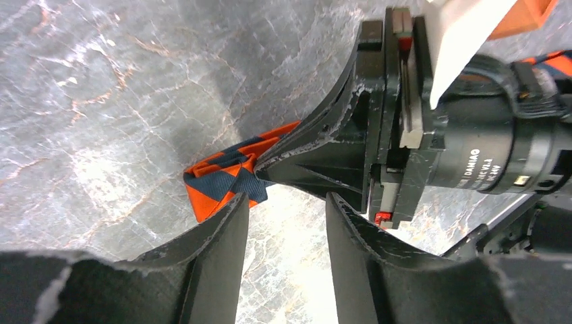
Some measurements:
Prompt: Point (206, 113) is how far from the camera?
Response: The camera is 8.0 inches from point (206, 113).

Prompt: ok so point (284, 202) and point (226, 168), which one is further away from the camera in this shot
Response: Point (284, 202) is further.

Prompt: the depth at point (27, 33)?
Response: Around 6.3 inches.

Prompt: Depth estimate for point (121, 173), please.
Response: 7.3 inches, roughly.

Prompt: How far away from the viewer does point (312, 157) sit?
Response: Estimated at 6.8 inches.

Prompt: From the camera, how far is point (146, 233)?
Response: It's roughly 7.7 inches from the lens.

